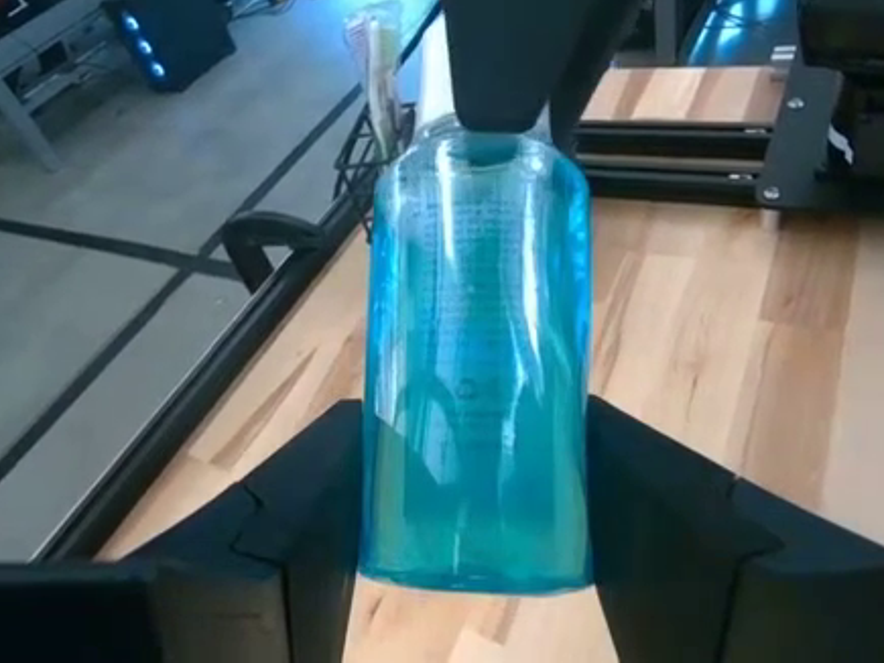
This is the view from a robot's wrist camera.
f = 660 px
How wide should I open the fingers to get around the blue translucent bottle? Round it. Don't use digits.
Three centimetres
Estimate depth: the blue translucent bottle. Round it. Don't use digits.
Ten centimetres
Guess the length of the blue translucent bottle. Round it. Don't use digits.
Six centimetres
